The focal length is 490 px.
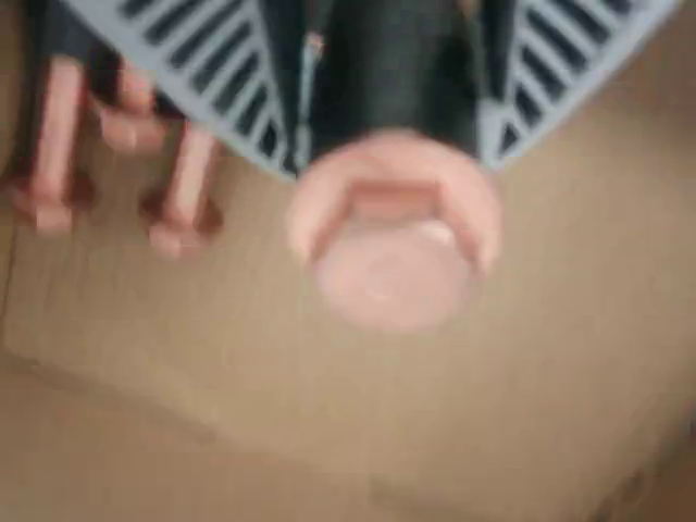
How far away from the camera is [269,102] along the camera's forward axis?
107 millimetres

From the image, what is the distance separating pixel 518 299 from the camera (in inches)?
7.28

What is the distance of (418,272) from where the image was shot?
8.7cm

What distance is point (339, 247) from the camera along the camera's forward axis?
84mm

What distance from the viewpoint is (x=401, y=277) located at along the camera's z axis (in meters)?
0.088

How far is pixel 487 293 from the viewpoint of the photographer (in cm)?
18.6

